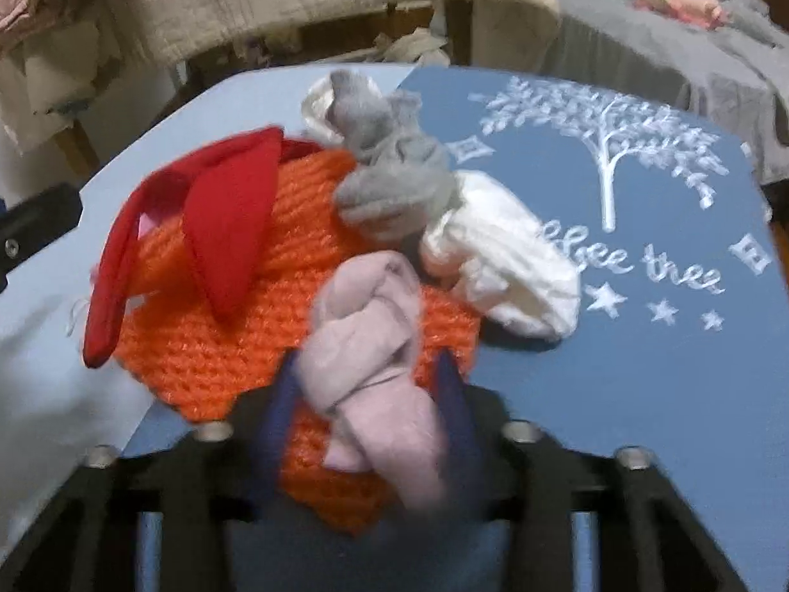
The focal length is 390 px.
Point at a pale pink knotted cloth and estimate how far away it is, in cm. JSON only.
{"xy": [372, 349], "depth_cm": 10.4}
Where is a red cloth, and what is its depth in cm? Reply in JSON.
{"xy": [226, 227], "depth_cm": 13.2}
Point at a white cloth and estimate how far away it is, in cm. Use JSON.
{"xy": [508, 259], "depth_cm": 12.5}
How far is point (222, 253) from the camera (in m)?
0.129
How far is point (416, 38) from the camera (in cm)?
185.9
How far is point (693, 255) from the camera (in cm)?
15.1
